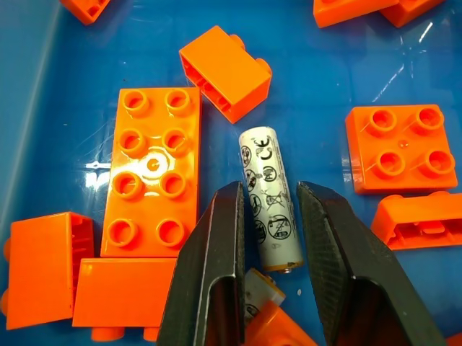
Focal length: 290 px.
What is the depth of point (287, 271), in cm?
9.8
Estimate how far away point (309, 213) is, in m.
0.086
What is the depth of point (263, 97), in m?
0.114
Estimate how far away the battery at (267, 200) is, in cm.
10.2
